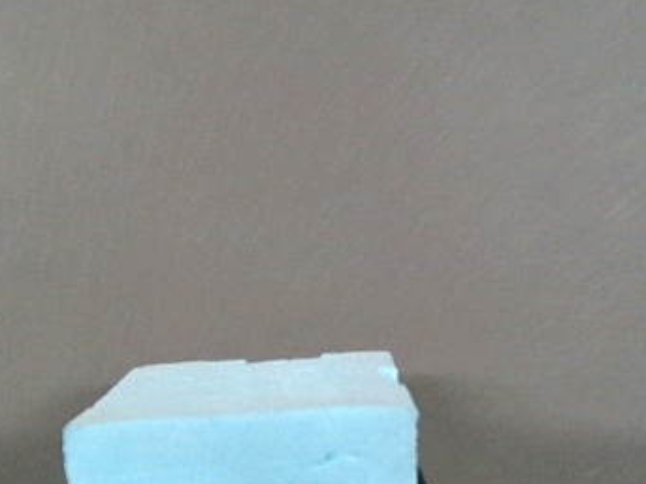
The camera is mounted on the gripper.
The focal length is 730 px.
1. Tell me the distance between the camera and the spot at 16,83. In m, please.
0.220 m
2. Tell me the distance between the camera and the spot at 622,409. In m, please.
0.228 m
3. Tell me the distance between the camera and the spot at 436,266. In m, please.
0.226 m
4. Tell me the distance between the camera and the spot at 550,422. In m, please.
0.226 m
5. Tell me the distance between the camera and the spot at 413,44. In m, please.
0.228 m
6. Tell me the distance between the camera and the spot at 270,458. In m, please.
0.123 m
7. Could you estimate how far the spot at 396,302 is from the camera (m)?
0.224 m
8. need distance the spot at 413,44 to the spot at 270,458
In m, please.
0.148 m
